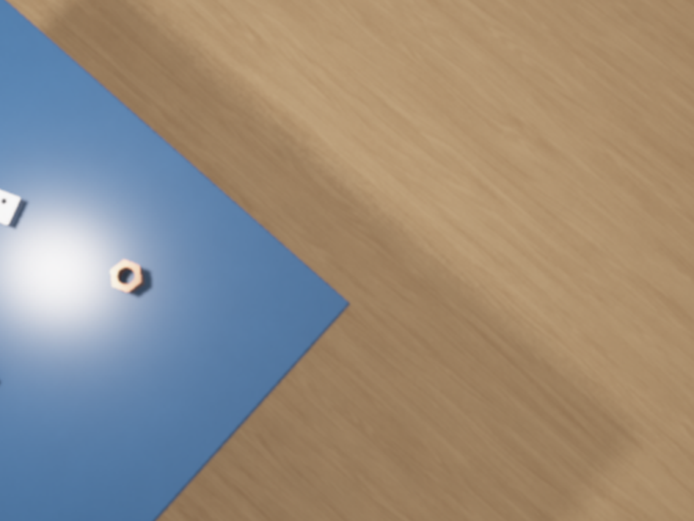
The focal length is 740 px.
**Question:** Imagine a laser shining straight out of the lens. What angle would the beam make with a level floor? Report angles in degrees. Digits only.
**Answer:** 79

